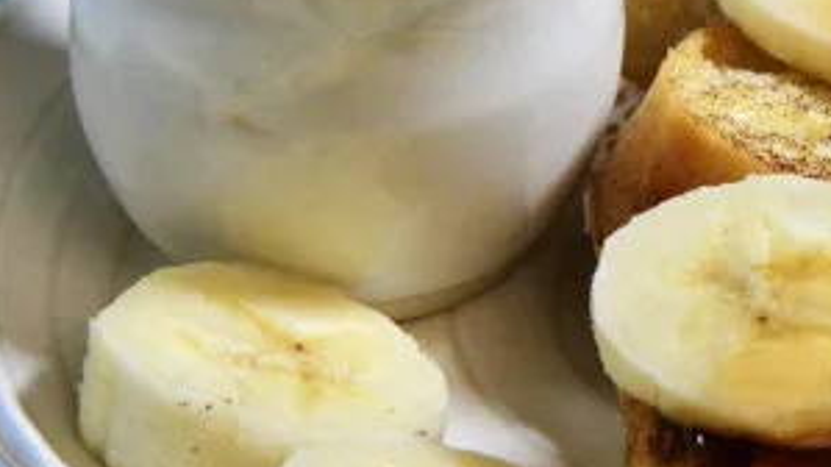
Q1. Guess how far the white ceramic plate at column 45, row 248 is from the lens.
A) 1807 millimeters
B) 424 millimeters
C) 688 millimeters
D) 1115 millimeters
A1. B) 424 millimeters

